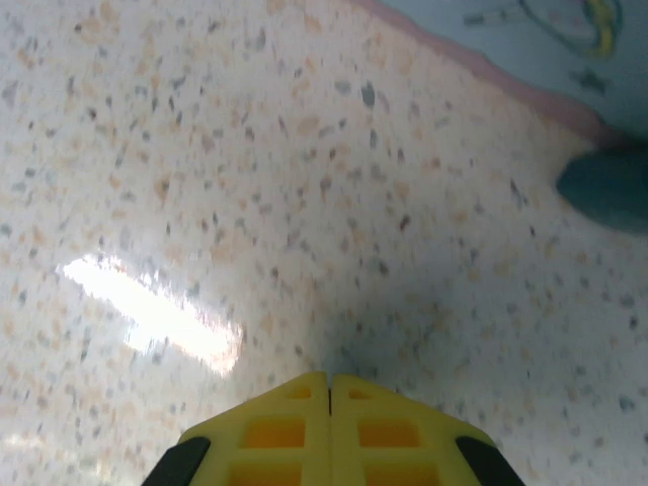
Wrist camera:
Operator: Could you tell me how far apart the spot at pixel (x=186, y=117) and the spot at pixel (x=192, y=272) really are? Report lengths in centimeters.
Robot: 3.6 centimeters
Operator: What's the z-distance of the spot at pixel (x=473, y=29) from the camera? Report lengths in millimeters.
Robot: 84 millimeters
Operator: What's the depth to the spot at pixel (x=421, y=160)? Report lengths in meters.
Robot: 0.089 meters
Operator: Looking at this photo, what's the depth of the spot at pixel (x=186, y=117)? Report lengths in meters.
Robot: 0.090 meters
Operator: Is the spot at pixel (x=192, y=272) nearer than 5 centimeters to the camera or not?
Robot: no
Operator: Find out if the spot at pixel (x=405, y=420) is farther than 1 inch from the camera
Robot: yes
